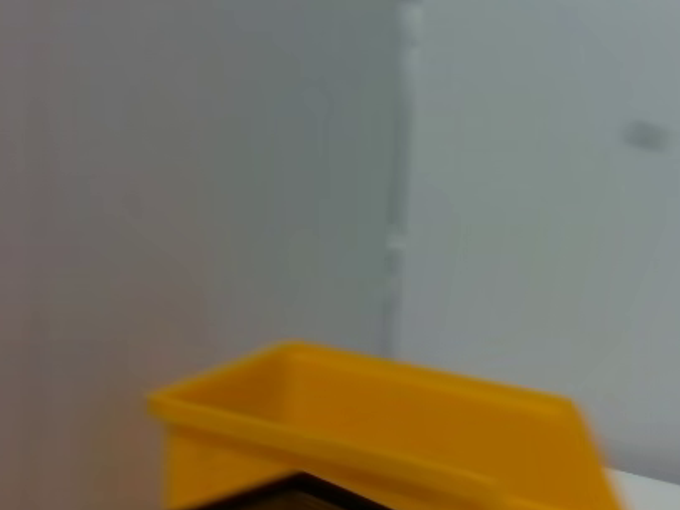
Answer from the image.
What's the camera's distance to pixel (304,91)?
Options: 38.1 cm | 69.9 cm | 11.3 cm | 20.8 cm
69.9 cm
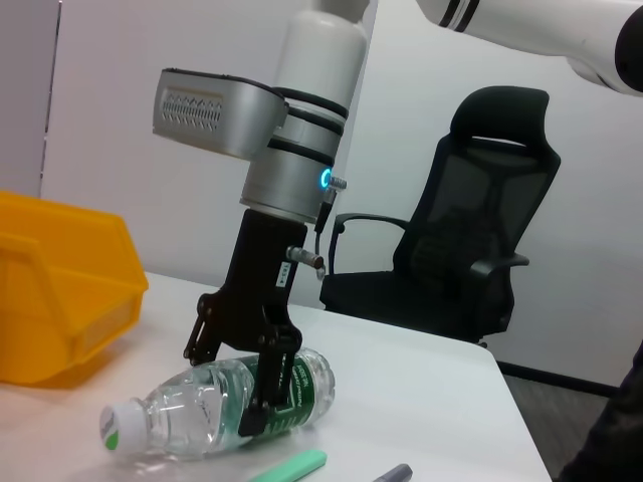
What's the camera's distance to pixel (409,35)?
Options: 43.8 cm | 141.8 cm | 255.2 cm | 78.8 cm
255.2 cm
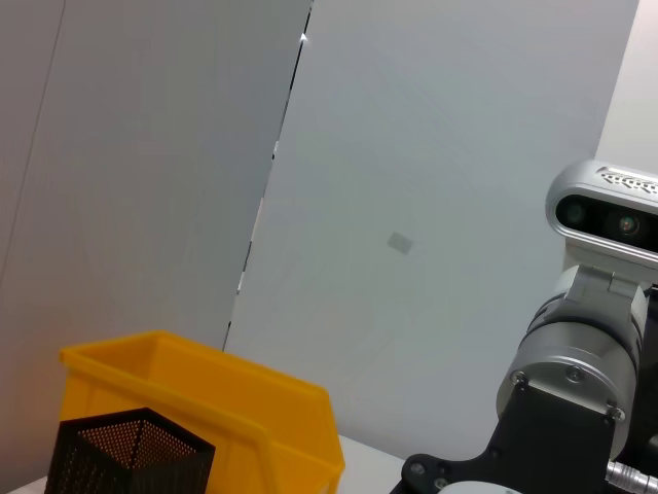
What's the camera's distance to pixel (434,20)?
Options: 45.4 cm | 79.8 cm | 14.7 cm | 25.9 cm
79.8 cm
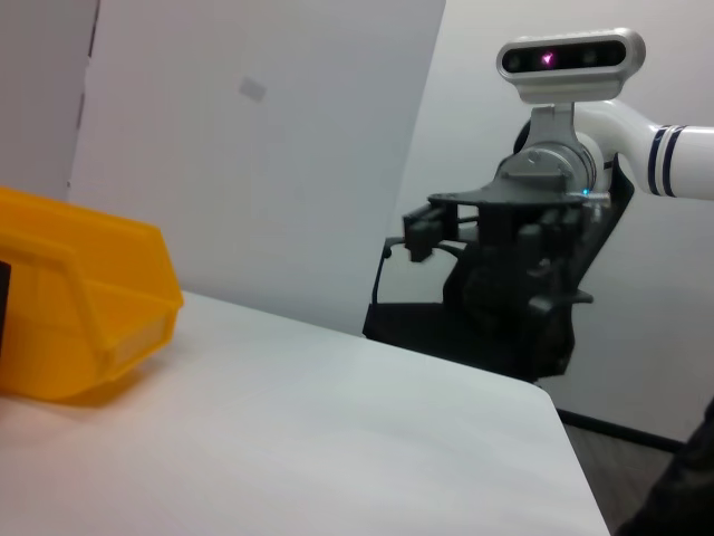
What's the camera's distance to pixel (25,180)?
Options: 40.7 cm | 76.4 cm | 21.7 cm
76.4 cm
